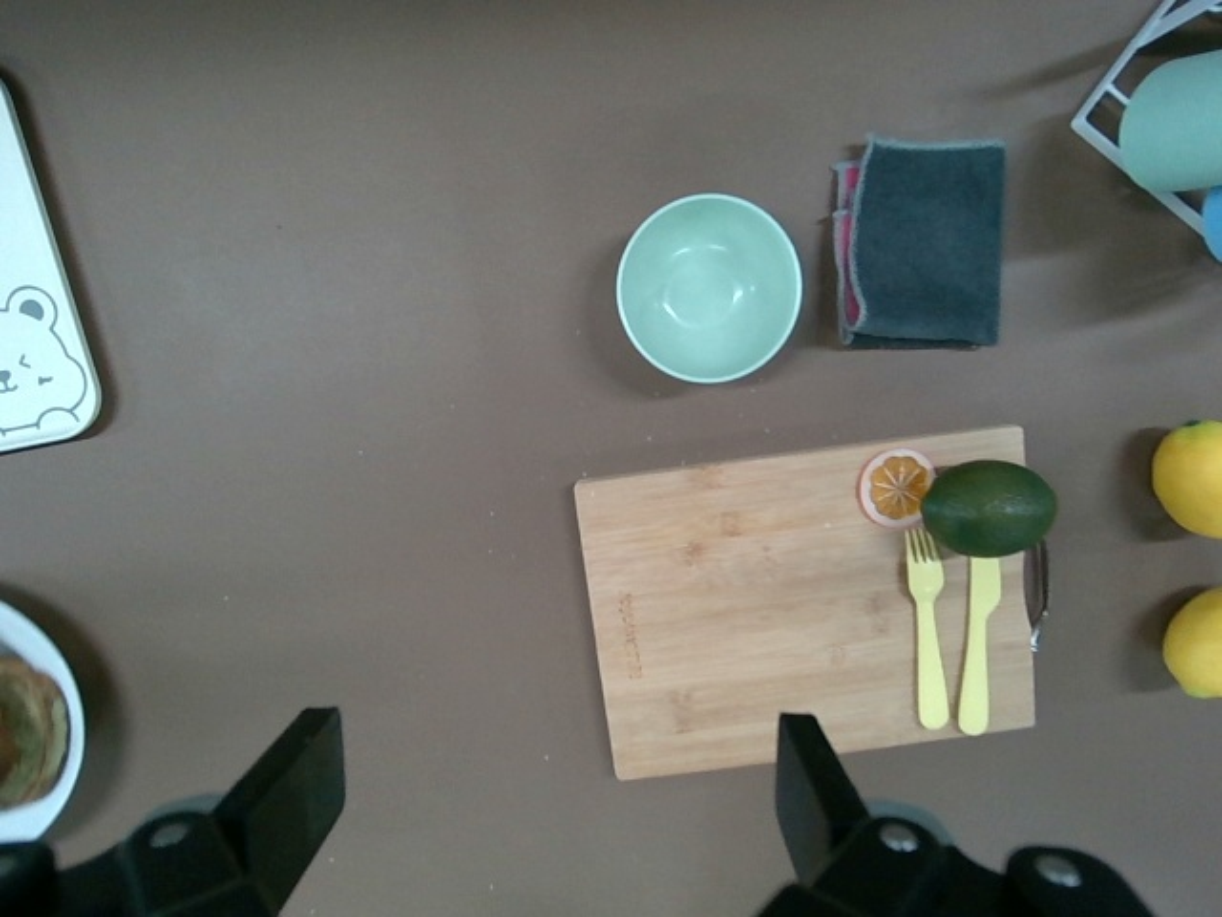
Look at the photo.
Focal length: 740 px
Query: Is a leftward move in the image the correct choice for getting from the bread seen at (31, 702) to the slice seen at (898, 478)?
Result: no
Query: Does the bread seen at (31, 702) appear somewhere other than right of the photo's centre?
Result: yes
